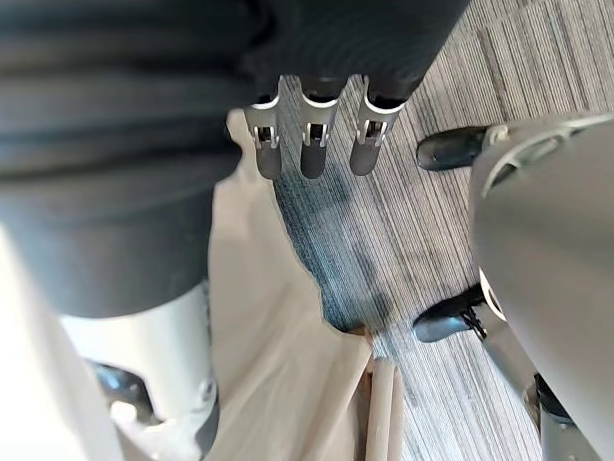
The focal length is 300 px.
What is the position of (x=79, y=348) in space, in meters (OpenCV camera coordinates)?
(-0.046, 0.024, 0.058)

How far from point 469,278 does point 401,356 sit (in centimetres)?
22.2

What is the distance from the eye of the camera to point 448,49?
533 millimetres

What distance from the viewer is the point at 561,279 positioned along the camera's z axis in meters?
0.15

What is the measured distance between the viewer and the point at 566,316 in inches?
5.61

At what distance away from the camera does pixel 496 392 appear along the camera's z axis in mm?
653

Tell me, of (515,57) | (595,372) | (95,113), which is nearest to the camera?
(95,113)

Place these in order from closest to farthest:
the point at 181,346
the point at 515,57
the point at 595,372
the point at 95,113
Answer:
the point at 95,113, the point at 181,346, the point at 595,372, the point at 515,57

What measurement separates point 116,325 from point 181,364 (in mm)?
17

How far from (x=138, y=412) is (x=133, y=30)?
0.07 metres

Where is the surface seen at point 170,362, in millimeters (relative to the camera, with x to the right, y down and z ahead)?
(-30, 29, 63)

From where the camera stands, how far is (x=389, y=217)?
0.60m

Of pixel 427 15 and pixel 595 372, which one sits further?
pixel 595 372

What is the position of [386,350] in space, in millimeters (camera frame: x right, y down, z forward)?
(175, 266, 663)

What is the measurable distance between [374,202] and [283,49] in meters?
0.56

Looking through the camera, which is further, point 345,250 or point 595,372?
point 345,250

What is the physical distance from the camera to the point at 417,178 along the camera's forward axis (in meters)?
0.58

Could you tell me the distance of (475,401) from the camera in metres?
0.66

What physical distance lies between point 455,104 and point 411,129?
80mm

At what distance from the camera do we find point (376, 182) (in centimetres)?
59.3

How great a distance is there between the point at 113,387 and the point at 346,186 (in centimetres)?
56.6

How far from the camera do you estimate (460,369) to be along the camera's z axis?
25.58 inches

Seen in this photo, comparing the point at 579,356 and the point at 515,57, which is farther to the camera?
the point at 515,57
